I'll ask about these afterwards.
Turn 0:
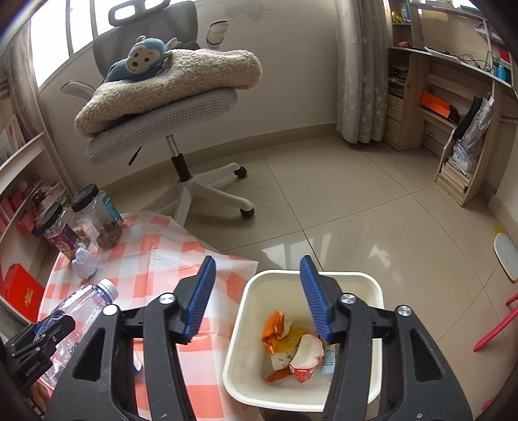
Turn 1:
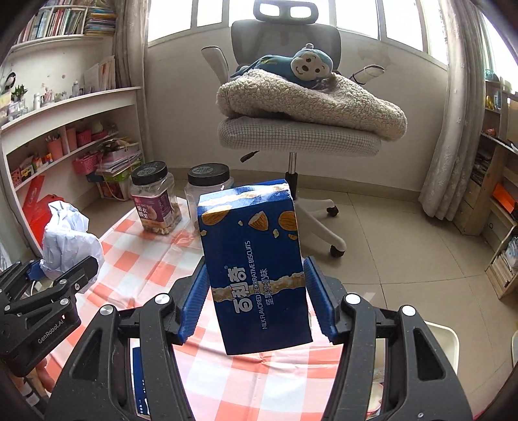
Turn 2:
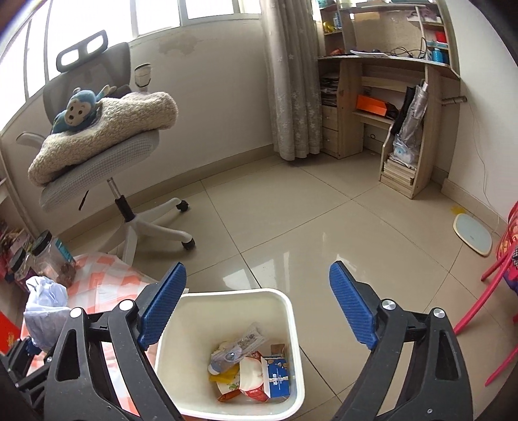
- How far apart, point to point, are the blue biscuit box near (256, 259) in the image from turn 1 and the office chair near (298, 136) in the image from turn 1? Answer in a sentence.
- My estimate is 0.394 m.
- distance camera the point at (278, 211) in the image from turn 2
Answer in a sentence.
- It's 0.936 m away.
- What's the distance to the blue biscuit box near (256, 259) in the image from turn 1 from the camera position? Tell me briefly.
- 0.107 m.
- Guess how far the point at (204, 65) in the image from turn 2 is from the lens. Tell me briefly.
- Roughly 0.964 m.
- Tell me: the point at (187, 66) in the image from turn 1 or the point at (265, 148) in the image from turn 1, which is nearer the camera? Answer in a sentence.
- The point at (265, 148) in the image from turn 1 is the nearer one.
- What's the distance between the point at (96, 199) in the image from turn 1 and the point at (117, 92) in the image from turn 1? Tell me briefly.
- Straight line: 0.862 m.
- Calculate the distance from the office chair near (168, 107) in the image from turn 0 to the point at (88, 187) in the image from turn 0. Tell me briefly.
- Looks like 0.298 m.
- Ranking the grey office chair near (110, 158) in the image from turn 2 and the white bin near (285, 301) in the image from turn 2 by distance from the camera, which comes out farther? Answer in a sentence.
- The more distant is the grey office chair.
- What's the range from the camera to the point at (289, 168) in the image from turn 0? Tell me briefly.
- Looks like 1.058 m.
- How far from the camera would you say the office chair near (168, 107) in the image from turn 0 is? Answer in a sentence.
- I'd say 0.413 m.
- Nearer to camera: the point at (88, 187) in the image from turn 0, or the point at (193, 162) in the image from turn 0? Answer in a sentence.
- That would be the point at (88, 187) in the image from turn 0.
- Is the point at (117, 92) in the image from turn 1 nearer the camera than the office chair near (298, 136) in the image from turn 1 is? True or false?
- False.
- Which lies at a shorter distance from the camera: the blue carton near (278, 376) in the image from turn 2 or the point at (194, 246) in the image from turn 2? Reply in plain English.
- Looks like the blue carton near (278, 376) in the image from turn 2.
